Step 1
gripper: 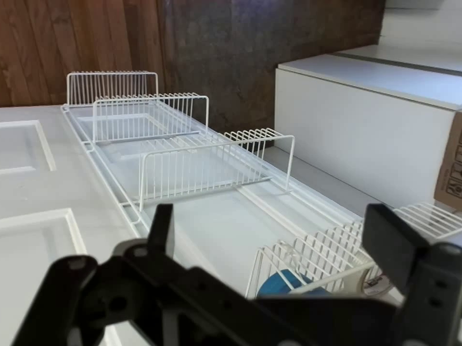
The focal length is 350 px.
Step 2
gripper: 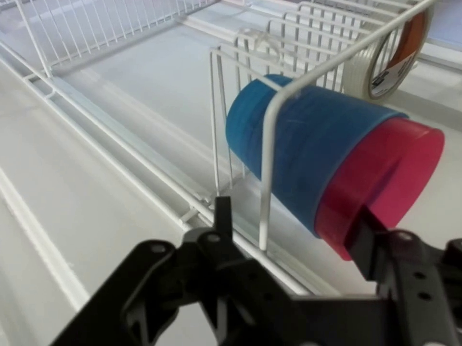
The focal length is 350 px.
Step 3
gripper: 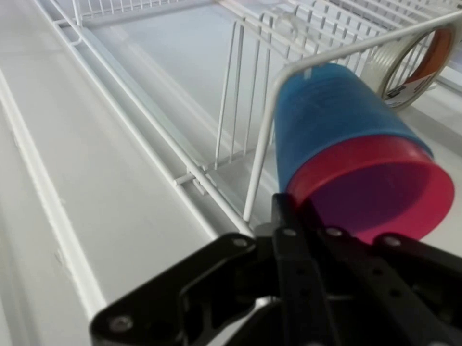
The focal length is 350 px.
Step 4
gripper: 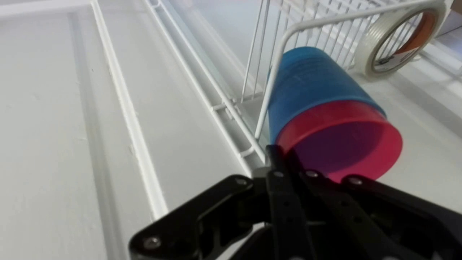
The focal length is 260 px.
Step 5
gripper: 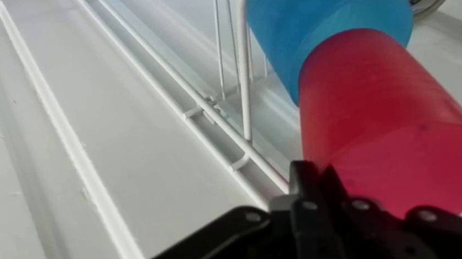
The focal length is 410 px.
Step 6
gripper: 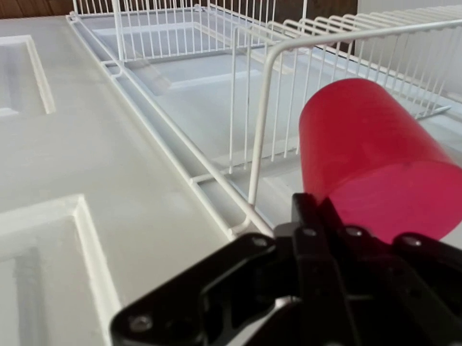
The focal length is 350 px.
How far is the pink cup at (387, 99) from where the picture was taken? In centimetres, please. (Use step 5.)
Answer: 15.5cm
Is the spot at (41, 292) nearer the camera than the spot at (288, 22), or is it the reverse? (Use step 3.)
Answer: the spot at (288, 22)
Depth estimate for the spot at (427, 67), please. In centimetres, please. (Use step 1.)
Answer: 135.3cm
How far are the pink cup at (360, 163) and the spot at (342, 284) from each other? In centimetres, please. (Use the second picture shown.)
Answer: 9.2cm
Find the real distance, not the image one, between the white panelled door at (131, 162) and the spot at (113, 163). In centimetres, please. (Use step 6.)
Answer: 1.6cm
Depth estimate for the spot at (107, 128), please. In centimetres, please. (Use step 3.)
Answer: 31.0cm
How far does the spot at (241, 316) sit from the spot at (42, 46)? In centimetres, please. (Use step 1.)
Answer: 123.0cm
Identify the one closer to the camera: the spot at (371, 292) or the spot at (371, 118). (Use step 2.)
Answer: the spot at (371, 118)
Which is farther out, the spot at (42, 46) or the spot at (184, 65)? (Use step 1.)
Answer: the spot at (184, 65)
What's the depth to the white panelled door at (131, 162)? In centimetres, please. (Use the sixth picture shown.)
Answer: 31.9cm
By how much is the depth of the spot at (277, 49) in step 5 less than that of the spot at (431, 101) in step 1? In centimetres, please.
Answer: 77.0cm
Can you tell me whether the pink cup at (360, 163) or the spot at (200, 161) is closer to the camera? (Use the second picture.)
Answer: the pink cup at (360, 163)
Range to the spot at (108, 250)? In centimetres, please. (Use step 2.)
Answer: 24.8cm
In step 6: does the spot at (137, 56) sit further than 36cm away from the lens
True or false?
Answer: true
